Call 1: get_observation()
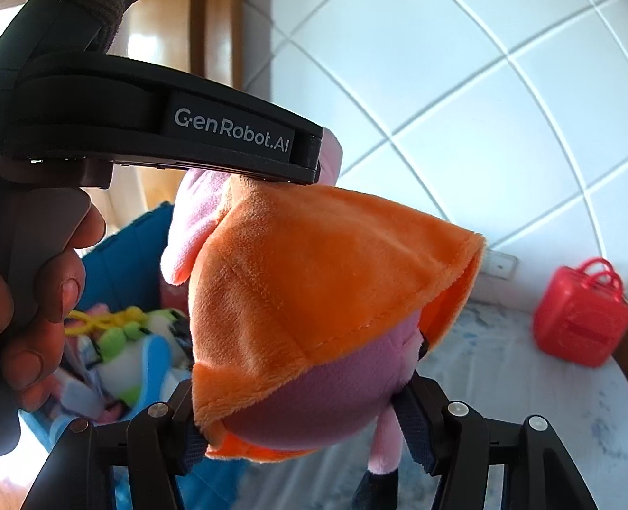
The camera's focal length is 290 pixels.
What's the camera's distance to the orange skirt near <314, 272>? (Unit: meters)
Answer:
I'd estimate 0.078 meters.
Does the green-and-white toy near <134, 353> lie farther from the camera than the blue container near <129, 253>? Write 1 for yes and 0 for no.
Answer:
0
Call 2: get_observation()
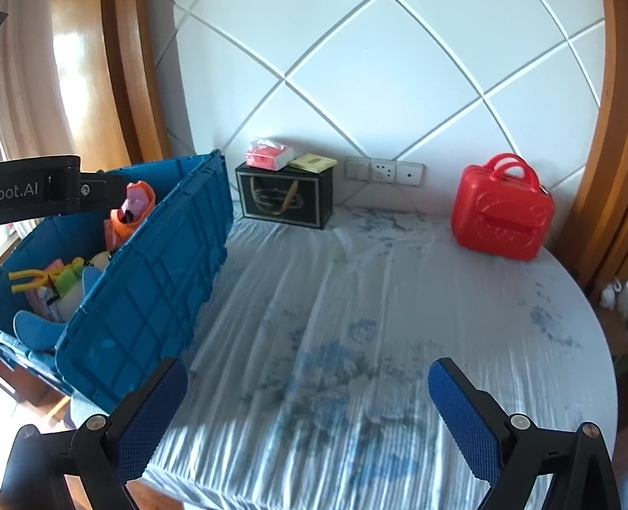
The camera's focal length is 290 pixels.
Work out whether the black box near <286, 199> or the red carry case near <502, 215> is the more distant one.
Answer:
The farther one is the black box.
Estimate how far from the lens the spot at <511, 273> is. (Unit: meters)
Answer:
About 0.713 meters.
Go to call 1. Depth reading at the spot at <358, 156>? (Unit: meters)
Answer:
The spot at <358, 156> sits about 0.814 meters away.
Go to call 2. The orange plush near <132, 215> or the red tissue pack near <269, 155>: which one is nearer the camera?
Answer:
The closer one is the orange plush.
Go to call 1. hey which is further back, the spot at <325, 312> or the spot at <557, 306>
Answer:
The spot at <557, 306> is further.
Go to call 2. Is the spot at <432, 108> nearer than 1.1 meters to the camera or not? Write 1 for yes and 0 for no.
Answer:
1
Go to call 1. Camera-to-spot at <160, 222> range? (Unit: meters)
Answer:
0.629 meters or so.
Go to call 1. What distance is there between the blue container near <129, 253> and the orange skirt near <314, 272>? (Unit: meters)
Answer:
approx 0.614 meters
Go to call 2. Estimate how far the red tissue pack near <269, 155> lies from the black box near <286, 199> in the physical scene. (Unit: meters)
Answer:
I get 0.141 meters.
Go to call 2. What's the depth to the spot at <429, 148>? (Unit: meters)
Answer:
0.824 meters from the camera.
